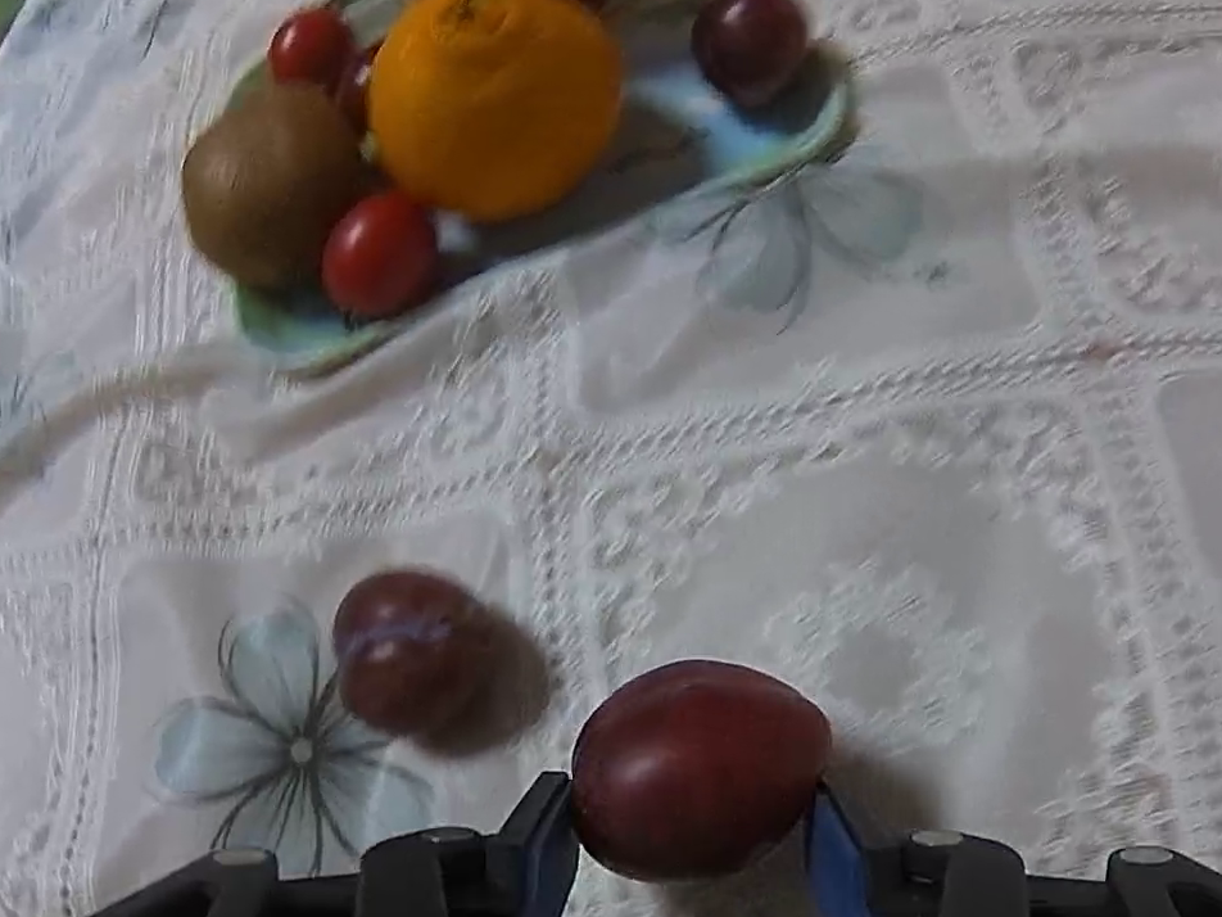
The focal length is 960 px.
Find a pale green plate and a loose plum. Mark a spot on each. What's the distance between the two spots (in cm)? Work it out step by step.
Pale green plate: at (810, 131), depth ≈ 24.8 cm
Loose plum: at (412, 651), depth ≈ 19.1 cm
Offset across the image ≈ 16.6 cm
Depth offset = 24.8 - 19.1 = 5.7 cm
Straight-line distance = √(offset across the image² + depth offset²) = √(16.6² + 5.7²) = 17.6 cm
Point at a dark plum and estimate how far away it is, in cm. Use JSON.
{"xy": [748, 41], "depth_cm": 23.4}
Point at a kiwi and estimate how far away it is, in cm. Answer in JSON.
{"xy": [271, 183], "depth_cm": 22.9}
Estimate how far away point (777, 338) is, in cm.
22.4
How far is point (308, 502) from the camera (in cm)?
23.6
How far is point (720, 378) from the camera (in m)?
0.22
